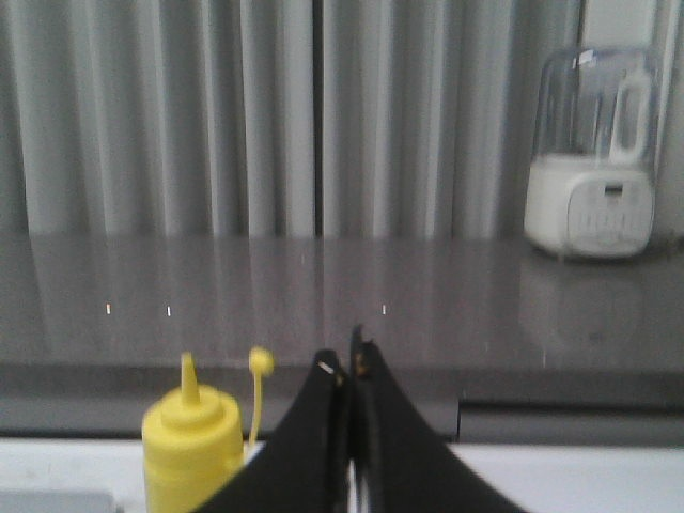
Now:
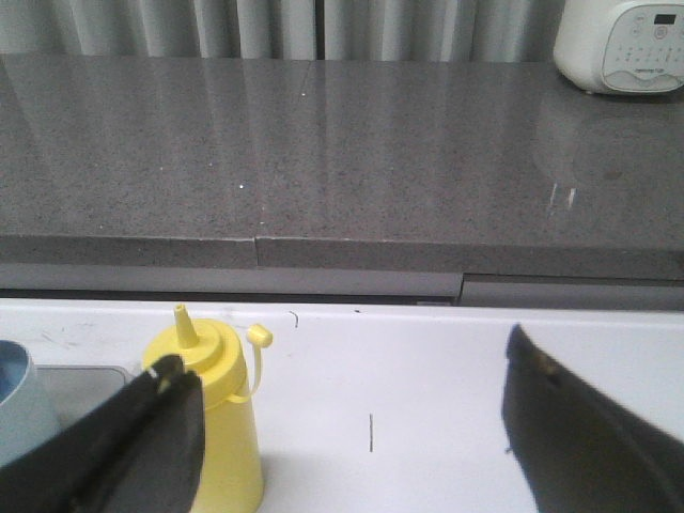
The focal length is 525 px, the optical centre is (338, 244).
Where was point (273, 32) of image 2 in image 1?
[276, 216]
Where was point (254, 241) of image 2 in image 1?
hidden
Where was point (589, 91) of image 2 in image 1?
[560, 257]
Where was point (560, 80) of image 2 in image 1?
[534, 251]
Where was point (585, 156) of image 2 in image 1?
[563, 302]
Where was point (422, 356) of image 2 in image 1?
hidden
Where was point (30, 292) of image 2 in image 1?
[21, 431]
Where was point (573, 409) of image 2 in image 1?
on the gripper
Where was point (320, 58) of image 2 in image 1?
[318, 234]
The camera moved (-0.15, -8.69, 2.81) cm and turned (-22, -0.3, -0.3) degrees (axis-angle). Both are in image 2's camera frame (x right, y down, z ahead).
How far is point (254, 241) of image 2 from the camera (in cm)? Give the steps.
In image 1: hidden, so can't triangulate
Depth ≈ 55.0 cm
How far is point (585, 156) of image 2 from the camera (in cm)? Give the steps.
In image 1: (563, 302)
Lens distortion: small
Without the rotation = (563, 302) rotated by (22, 0.3, 0.3) degrees = (574, 98)
Shift in y = 98 − 156 = -58 px
Pixels from centre = 98 − 244 = -146 px
Depth = (focal length × move down − pixels from centre × move ahead) / shift = (525 × (-8.69) − (-146) × 2.81) / (-58) = (-4562.25 − (-410.26)) / (-58) = -4151.99 / (-58) = 71.6 cm
